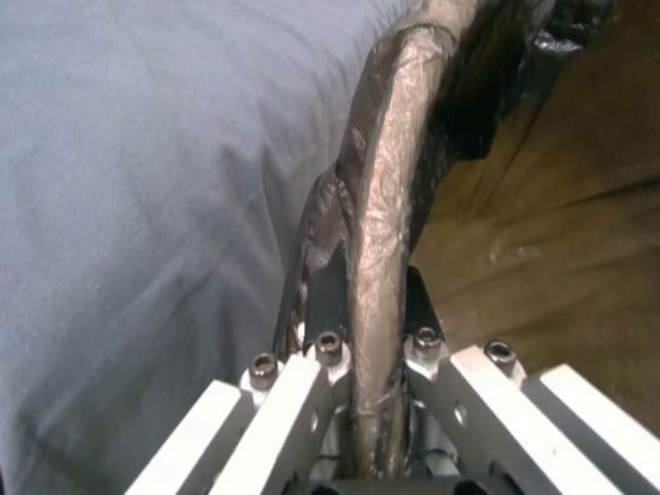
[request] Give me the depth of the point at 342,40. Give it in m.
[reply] I'd estimate 0.255 meters.
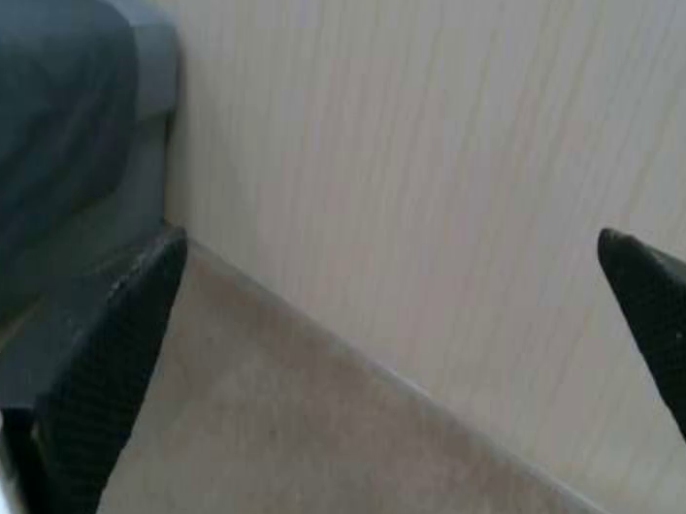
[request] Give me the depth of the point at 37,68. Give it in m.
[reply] I'd estimate 0.510 meters.
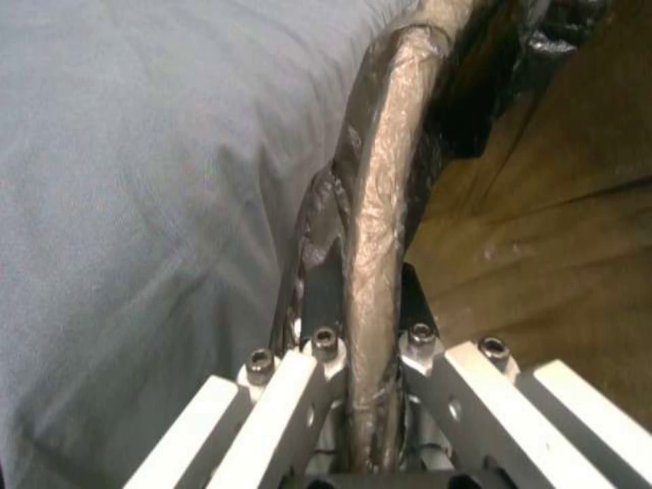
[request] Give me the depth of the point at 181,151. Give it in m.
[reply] I'd estimate 0.148 meters.
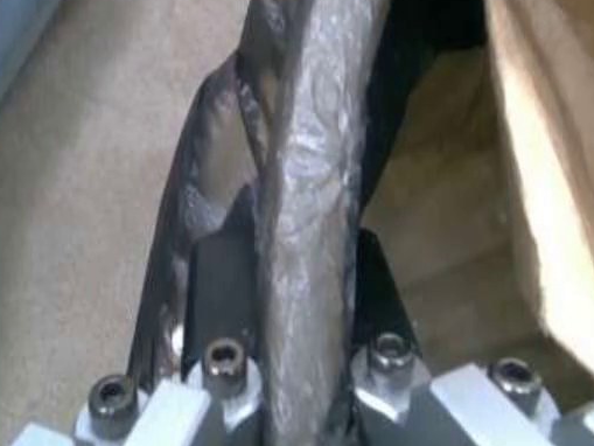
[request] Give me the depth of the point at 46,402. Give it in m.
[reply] I'd estimate 0.355 meters.
